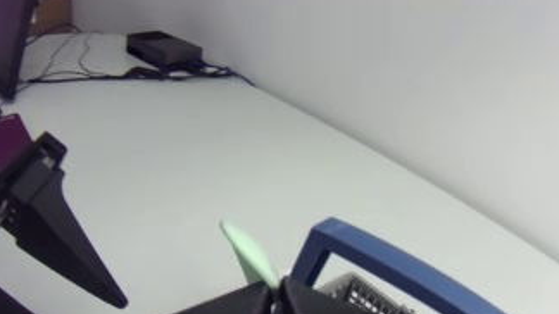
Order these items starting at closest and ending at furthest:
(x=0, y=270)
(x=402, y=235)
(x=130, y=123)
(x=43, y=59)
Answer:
1. (x=0, y=270)
2. (x=402, y=235)
3. (x=130, y=123)
4. (x=43, y=59)

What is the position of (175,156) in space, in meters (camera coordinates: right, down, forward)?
(-0.170, -0.003, 0.625)

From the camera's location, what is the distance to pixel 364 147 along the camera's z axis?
764mm

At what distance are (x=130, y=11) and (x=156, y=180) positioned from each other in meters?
1.066

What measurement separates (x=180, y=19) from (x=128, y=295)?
962 mm

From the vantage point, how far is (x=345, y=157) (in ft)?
2.329

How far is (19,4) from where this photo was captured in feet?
2.175

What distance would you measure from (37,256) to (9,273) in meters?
0.244

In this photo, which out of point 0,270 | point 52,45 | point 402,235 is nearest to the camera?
point 0,270

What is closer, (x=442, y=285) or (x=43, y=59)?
(x=442, y=285)

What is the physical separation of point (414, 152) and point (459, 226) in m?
0.183

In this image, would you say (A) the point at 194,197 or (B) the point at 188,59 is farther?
(B) the point at 188,59

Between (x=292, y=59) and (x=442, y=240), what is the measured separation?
1.713 feet

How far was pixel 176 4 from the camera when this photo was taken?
1129mm

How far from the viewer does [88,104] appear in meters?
0.747

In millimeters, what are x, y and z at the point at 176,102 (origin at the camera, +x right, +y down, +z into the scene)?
(-217, -117, 810)

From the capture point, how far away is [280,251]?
0.471 metres

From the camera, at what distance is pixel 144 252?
0.428m

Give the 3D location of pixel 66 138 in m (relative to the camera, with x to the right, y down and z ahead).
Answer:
(-0.374, -0.037, 0.619)

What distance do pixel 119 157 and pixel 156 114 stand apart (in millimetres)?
176

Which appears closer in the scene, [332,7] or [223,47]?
[332,7]

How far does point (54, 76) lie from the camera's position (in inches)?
34.07

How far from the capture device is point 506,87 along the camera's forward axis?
555 millimetres
